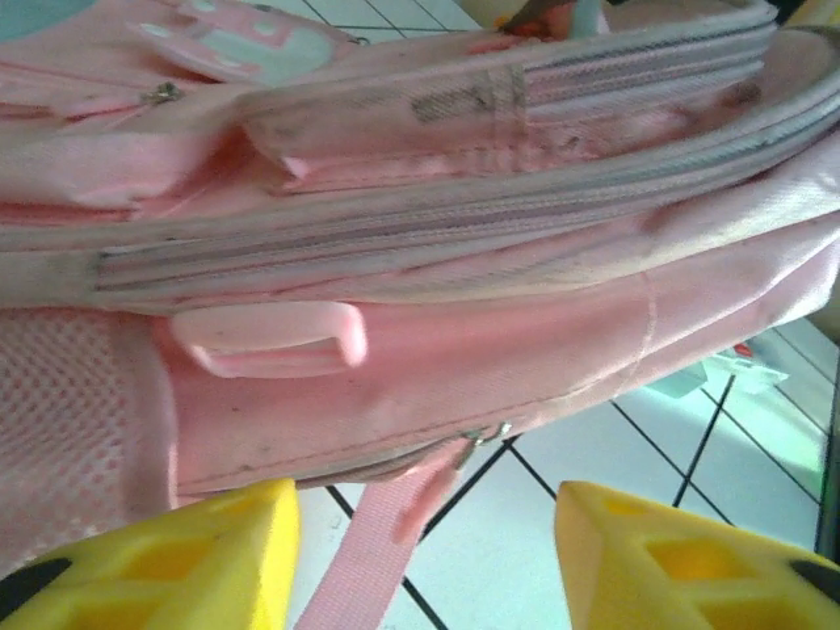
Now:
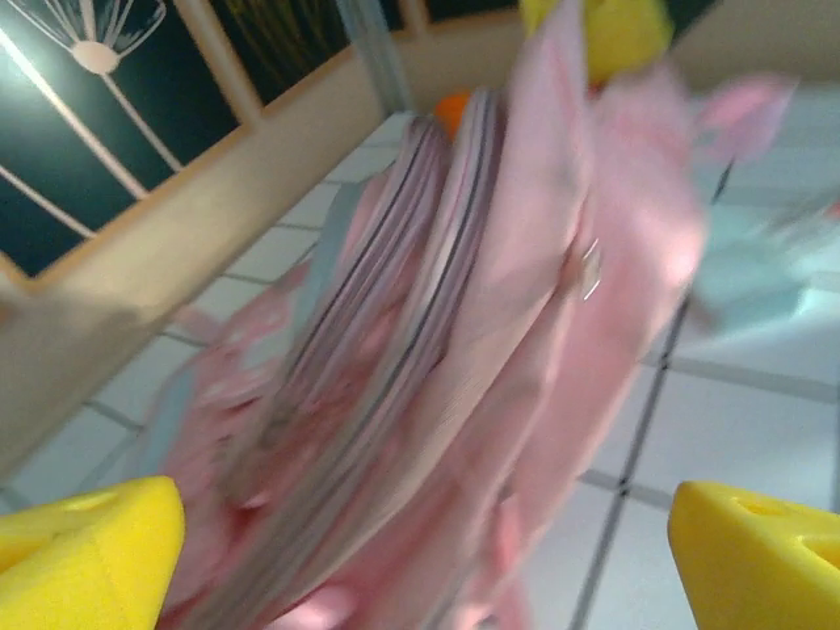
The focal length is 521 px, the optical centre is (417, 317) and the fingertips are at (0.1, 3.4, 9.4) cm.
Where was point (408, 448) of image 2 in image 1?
[656, 235]
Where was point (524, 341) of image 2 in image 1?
[804, 223]
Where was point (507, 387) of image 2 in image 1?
[753, 252]
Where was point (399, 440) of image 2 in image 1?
[642, 218]
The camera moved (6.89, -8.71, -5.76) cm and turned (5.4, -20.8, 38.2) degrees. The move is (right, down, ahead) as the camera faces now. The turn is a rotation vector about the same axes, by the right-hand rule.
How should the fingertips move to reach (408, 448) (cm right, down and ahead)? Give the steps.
Match in image 1: (656, 235)
Lens distortion: small
Without the rotation = (656, 235) rotated by (-5.4, 20.8, -38.2) degrees = (794, 41)
Parallax in y = 41 − 448 = -407 px
Pixels from centre = 41 − 317 = -276 px
Depth = (focal length × move down − pixels from centre × move ahead) / parallax = (521 × (-8.71) − (-276) × (-5.76)) / (-407) = (-4537.91 − 1589.76) / (-407) = -6127.67 / (-407) = 15.1 cm
Right of the camera = (x − centre x) × depth / focal length = (408 − 417) × 15.1 / 521 = -0.3 cm
Down from the camera = (y − centre y) × depth / focal length = (448 − 317) × 15.1 / 521 = 3.8 cm
From the fingertips = (right, down, depth) − fingertips = (-0.3, 3.8, 15.1) − (0.1, 3.4, 9.4) = (-0.4, 0.4, 5.7) cm
Between the fingers? no
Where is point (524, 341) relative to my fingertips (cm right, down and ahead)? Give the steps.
Match in image 1: (804, 223)
Lens distortion: small
Without the rotation = (804, 223) rotated by (-5.4, 20.8, -38.2) degrees = (969, -123)
Parallax in y = -123 − 341 = -464 px
Pixels from centre = -123 − 317 = -440 px
Depth = (focal length × move down − pixels from centre × move ahead) / parallax = (521 × (-8.71) − (-440) × (-5.76)) / (-464) = (-4537.91 − 2534.4) / (-464) = -7072.31 / (-464) = 15.2 cm
Right of the camera = (x − centre x) × depth / focal length = (524 − 417) × 15.2 / 521 = 3.1 cm
Down from the camera = (y − centre y) × depth / focal length = (341 − 317) × 15.2 / 521 = 0.7 cm
From the fingertips = (right, down, depth) − fingertips = (3.1, 0.7, 15.2) − (0.1, 3.4, 9.4) = (3.0, -2.7, 5.8) cm
Between the fingers? no
